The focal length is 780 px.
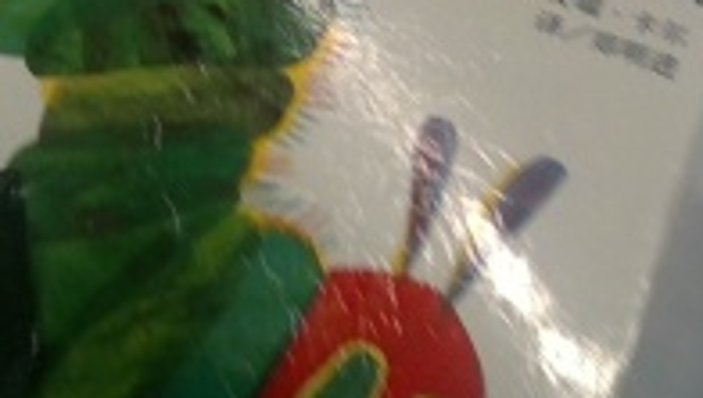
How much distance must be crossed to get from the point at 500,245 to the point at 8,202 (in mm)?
57

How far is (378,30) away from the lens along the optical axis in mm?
109

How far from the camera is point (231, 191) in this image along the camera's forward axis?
0.102 meters

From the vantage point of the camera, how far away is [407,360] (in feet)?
0.310

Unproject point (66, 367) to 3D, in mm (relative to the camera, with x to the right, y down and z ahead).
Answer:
(-31, 19, 87)

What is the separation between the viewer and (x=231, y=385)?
0.309 ft

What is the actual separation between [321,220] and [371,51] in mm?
25

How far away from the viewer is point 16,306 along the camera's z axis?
8.0cm

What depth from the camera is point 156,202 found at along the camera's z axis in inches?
4.03

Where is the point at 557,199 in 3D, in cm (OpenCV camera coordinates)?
(2.6, 0.0, 10.1)

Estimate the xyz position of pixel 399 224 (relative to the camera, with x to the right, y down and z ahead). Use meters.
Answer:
(0.006, 0.003, 0.100)

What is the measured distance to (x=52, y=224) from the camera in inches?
4.01

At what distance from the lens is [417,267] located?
0.322ft

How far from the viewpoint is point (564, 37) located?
0.357ft

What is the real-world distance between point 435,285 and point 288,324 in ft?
0.061

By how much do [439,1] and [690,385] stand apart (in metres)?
0.061

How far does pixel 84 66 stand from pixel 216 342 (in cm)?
4.4
